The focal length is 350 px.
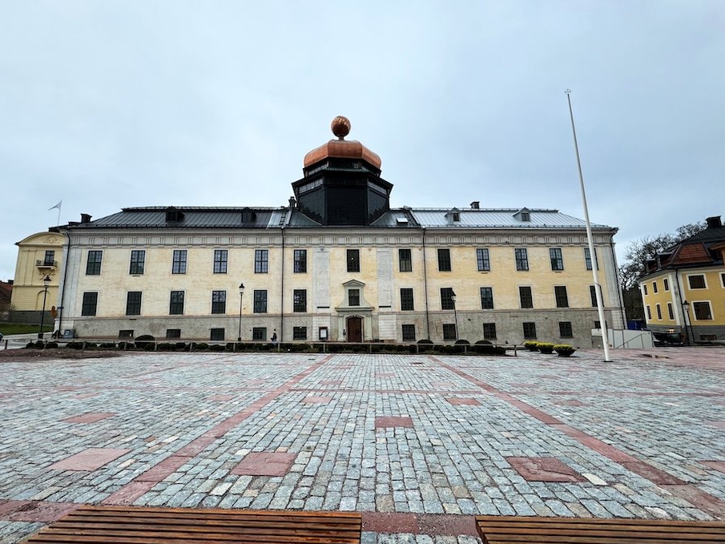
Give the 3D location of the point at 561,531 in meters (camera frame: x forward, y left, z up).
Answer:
(2.35, -1.34, -1.74)

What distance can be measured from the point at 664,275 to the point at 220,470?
164 feet

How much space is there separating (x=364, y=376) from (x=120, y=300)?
27406mm

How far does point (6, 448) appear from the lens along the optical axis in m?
4.66

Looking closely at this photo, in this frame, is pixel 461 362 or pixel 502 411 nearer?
pixel 502 411

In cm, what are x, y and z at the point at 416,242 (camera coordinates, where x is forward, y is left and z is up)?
(3249, -505, 277)

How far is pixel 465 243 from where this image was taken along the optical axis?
33.0 metres

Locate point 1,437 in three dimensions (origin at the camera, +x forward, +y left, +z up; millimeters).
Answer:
(5139, 5594, -2553)

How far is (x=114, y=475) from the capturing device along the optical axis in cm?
384

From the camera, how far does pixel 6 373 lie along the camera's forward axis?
11725mm

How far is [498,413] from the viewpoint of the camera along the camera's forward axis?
22.6 ft

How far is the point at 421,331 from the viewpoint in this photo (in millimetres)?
30785

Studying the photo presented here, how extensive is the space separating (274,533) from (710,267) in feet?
160

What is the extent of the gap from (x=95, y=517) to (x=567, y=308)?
36231 millimetres

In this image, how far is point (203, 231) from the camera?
3092 centimetres

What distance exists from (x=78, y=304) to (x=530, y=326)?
3986 centimetres

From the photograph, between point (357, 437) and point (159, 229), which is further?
point (159, 229)

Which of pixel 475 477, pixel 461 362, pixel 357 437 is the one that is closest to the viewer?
pixel 475 477

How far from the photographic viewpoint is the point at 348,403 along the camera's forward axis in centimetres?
769

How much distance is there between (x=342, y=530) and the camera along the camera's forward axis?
7.47 ft

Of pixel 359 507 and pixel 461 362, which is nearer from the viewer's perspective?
pixel 359 507

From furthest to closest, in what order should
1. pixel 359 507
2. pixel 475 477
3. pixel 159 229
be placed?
pixel 159 229 > pixel 475 477 > pixel 359 507

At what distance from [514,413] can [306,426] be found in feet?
13.6
